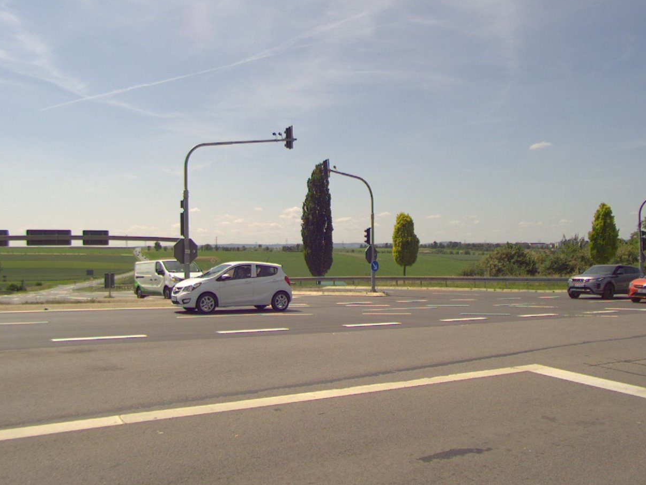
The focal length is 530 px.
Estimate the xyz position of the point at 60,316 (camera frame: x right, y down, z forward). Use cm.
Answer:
(-632, 172, 1239)

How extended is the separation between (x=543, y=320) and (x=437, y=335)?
419 centimetres

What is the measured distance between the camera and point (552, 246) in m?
50.6

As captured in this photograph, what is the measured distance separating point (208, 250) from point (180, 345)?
51375 mm

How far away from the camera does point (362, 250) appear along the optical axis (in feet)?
92.7

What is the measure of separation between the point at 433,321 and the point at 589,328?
321cm

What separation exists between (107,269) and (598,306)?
2161cm

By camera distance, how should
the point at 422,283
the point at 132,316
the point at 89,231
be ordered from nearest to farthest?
the point at 132,316 → the point at 422,283 → the point at 89,231

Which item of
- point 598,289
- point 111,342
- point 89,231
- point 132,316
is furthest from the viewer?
point 89,231

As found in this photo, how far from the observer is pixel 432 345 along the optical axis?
8.67 meters

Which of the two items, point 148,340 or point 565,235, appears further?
point 565,235

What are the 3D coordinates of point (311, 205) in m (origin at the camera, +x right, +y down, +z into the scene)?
(-1.14, -3.43, 50.32)

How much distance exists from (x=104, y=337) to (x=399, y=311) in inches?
338

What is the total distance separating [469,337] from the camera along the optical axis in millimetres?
9689

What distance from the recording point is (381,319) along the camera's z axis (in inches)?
493

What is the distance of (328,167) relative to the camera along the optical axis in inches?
1049

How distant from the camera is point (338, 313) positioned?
46.1ft

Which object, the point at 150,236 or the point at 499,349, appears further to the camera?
the point at 150,236

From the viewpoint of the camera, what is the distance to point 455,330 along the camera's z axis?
10799 mm

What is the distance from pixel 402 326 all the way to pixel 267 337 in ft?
10.4

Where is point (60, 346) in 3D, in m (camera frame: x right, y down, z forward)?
(-3.95, 1.51, 7.74)

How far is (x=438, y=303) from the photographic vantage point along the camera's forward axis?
18.5 m

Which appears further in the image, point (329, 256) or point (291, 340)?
point (329, 256)
